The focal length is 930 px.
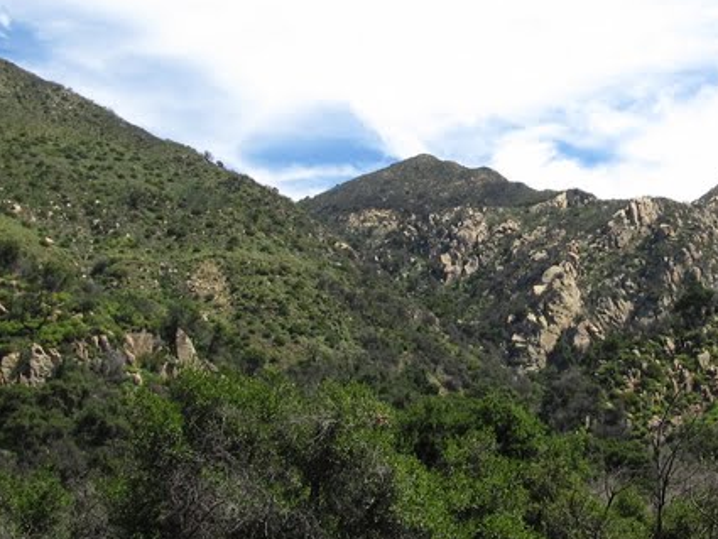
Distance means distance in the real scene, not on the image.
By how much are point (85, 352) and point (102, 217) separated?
59.3 ft

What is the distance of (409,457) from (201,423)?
3.19 meters

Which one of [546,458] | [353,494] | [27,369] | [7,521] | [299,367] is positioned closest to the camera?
[353,494]

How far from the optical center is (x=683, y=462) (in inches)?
1013

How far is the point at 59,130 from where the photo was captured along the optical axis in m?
68.1

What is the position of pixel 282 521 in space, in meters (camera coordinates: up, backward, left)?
(-2.90, -11.14, 0.82)

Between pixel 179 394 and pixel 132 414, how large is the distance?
0.65 metres

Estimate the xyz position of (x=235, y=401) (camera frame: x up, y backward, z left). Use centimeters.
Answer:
(-172, -1269, 154)

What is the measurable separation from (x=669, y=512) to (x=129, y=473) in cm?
1097

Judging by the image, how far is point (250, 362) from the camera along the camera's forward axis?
48.8 meters

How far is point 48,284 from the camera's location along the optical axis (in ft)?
164

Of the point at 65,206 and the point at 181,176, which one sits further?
the point at 181,176

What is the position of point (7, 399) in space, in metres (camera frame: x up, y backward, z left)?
(-4.84, -37.89, 12.89)

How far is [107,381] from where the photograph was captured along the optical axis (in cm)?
4246

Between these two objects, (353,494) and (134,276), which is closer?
(353,494)

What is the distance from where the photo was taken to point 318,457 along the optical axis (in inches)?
486

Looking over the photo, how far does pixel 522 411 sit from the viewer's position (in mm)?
20539

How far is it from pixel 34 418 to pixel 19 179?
26.6 m

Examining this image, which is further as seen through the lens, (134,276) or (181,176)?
(181,176)

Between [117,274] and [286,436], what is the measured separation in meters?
43.6

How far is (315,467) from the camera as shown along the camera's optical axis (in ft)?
40.5

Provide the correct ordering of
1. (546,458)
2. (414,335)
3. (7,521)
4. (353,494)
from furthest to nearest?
1. (414,335)
2. (546,458)
3. (7,521)
4. (353,494)

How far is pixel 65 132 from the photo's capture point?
68221 millimetres
